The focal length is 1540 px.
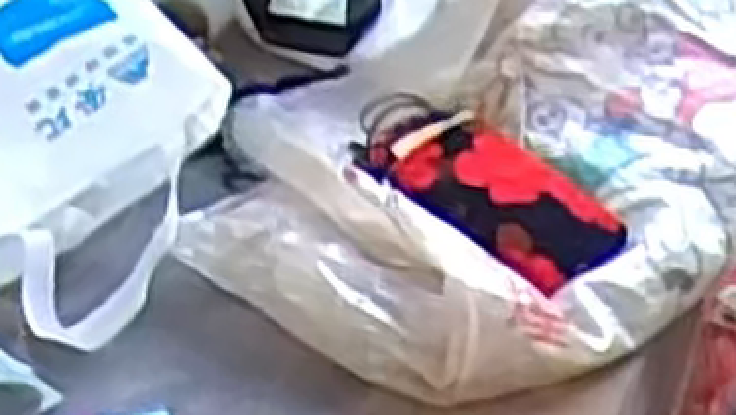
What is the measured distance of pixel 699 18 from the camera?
1.210 metres

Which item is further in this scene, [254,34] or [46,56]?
[254,34]

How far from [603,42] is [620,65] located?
3.0cm

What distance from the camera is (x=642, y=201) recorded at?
1083 millimetres

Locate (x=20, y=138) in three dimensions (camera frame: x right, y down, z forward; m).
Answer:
(-0.261, -0.052, 1.150)

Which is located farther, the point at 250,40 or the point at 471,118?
the point at 250,40

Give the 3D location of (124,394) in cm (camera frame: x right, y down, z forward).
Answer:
(-16.1, 12.4, 101.7)

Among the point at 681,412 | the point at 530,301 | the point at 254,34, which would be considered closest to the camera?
the point at 530,301

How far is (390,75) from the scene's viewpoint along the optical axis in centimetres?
133.3

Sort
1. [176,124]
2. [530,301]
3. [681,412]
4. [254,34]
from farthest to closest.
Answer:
[254,34] > [681,412] > [176,124] > [530,301]

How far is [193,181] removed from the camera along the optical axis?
1255mm

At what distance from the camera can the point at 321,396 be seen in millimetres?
990

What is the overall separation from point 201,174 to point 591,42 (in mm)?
329

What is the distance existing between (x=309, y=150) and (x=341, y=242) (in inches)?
3.73

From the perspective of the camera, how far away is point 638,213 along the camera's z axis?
1.076 metres

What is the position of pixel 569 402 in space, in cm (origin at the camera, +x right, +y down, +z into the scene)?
(12.9, 12.4, 98.5)

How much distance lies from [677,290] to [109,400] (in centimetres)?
38.4

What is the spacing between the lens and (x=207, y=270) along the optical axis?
3.537 ft

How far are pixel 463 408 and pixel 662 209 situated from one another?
21.3 cm

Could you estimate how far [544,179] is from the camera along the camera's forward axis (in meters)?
1.087

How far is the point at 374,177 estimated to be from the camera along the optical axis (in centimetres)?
108.7

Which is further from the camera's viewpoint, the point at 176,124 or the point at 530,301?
the point at 176,124

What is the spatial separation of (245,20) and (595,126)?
0.421 metres
